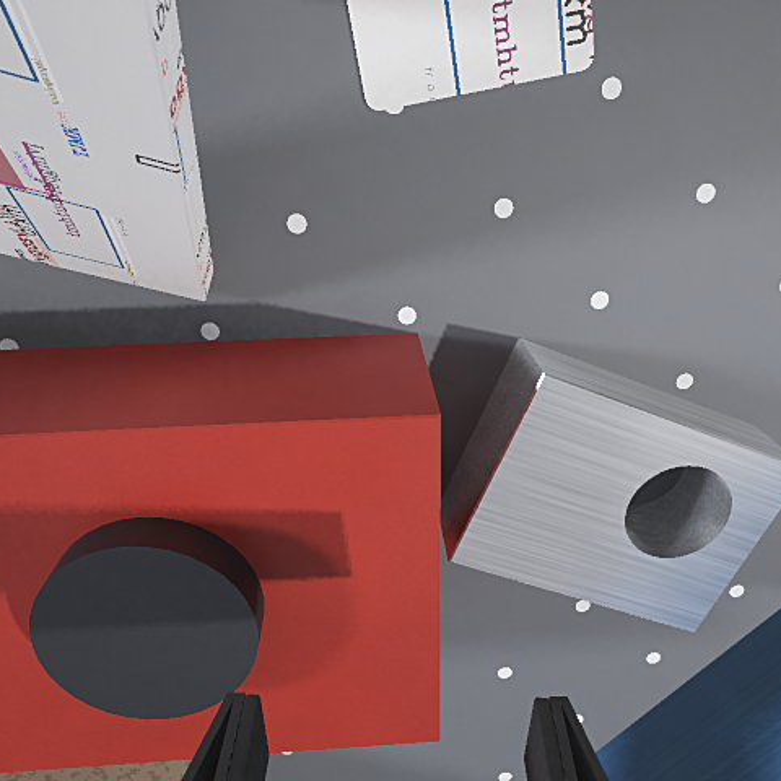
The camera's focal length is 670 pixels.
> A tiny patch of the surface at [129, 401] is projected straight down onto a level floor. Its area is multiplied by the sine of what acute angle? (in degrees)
0°
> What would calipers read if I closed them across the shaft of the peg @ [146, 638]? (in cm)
4.5 cm
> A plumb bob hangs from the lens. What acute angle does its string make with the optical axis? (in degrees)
23°
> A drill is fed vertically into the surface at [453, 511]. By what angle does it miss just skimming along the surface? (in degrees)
0°
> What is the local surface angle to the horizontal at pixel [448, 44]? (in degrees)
0°
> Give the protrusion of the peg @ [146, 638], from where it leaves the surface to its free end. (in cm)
1.0 cm
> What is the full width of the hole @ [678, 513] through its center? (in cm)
2.9 cm
